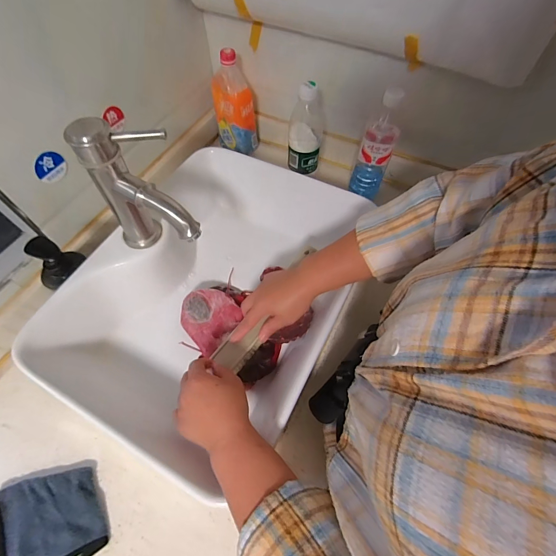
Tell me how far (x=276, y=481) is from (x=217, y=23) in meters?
0.778

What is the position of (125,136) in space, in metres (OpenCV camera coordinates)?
(-0.170, -0.157, 0.343)

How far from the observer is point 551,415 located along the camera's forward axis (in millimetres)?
150

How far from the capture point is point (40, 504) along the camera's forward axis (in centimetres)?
41.6

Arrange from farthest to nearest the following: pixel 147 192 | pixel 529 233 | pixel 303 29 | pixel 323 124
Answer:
pixel 323 124 → pixel 303 29 → pixel 147 192 → pixel 529 233

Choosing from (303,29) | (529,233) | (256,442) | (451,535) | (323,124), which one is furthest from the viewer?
(323,124)

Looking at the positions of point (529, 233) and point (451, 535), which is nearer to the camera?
point (451, 535)

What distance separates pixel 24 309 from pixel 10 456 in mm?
220

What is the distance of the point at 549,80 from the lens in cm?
48.2

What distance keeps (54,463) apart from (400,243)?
558 millimetres

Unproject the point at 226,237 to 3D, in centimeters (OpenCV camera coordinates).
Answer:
(-10.0, -8.0, 60.4)

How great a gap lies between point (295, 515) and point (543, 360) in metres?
0.224

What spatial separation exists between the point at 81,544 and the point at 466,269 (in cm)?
53.8

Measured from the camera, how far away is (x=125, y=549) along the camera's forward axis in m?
0.404

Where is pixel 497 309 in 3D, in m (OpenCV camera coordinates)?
(0.130, 0.018, 0.193)

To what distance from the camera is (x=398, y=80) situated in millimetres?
563

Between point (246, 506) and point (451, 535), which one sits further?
point (246, 506)

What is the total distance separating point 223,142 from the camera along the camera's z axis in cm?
75.2

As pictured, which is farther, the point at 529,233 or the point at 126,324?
the point at 126,324

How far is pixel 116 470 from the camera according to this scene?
444 millimetres

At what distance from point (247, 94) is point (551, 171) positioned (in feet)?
1.851

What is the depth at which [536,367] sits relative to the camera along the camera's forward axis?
16.3cm

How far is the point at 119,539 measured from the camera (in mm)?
409
